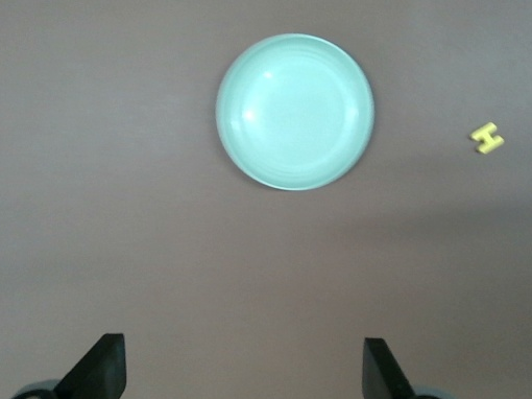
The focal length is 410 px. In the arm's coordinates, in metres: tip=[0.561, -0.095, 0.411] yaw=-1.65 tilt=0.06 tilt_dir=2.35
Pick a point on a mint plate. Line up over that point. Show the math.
Mint plate: at (295, 111)
Where the gripper would land: (274, 210)
Gap right in the picture ≈ 0.031 m
Gap up in the picture ≈ 0.136 m
Picture right, in the arm's axes = (cos(yaw), sin(yaw)) = (cos(-1.65), sin(-1.65)) = (-0.079, -0.997)
Picture up, in the arm's axes = (-sin(yaw), cos(yaw)) = (0.997, -0.079)
Move = gap right × picture right + gap up × picture up = 0.031 × (-0.079, -0.997) + 0.136 × (0.997, -0.079) = (0.133, -0.042) m
New position = tip + move = (0.561, -0.095) + (0.133, -0.042) = (0.694, -0.137) m
Length of the move = √(0.133² + (-0.042)²) = 0.139 m
Already lined up (within 0.02 m)? 0.139 ≥ 0.02, so no
